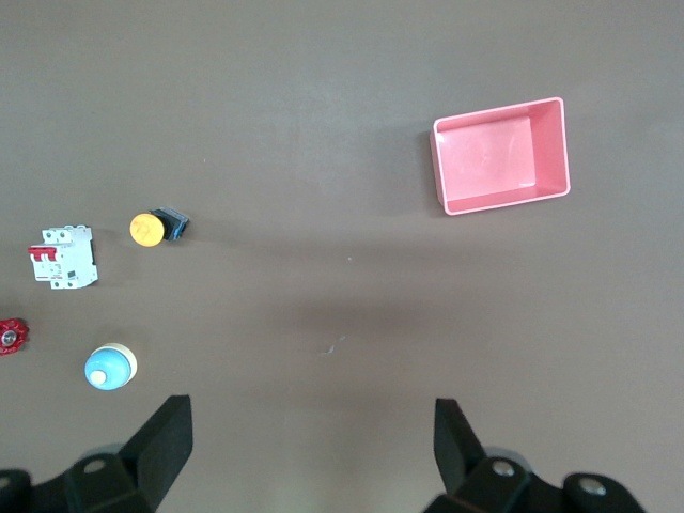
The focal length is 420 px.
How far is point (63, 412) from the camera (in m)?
0.615
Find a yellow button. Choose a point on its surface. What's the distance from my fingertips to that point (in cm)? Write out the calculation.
Where the fingertips would meet: pixel (317, 408), depth: about 16.4 cm
Yellow button: pixel (145, 224), depth: about 47.9 cm
Forward = object depth - fingertip depth = 47.9 - 16.4 = 31.5 cm
Right of the fingertips: about -22.1 cm
Down from the fingertips: about -9.8 cm
Distance = sqrt(forward^2 + right^2 + down^2) = sqrt(31.5^2 + (-22.1)^2 + (-9.8)^2) = 39.7 cm
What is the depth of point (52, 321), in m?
0.586
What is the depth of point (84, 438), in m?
0.623
